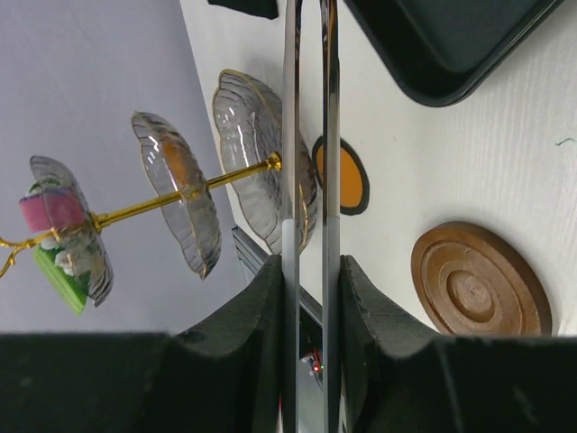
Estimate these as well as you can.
Work out how far the spot at pixel (403, 36) is from the camera's viewpoint.
Answer: 9.3 inches
In terms of depth, which comes first from the camera: the spot at pixel (228, 140) or the spot at pixel (73, 206)?
Answer: the spot at pixel (73, 206)
What's the camera depth reading for the spot at pixel (163, 39)?
Answer: 25.7 inches
How much distance separates the camera from the spot at pixel (178, 113)?
Answer: 28.0 inches
Which of the spot at pixel (193, 50) and the spot at pixel (65, 174) is at the greater distance from the camera?
Answer: the spot at pixel (193, 50)
What's the straight distance from the spot at pixel (73, 206) over to the spot at pixel (403, 36)?
Answer: 11.9 inches
